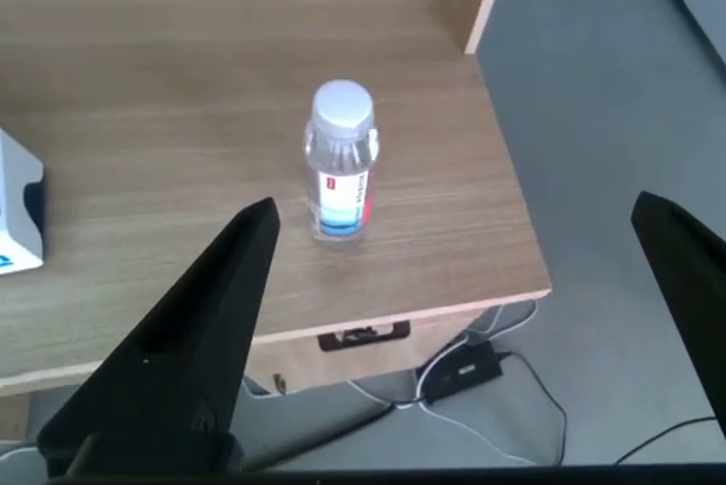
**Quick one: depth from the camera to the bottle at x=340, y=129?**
32.4 centimetres

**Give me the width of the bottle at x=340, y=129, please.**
5.0 centimetres

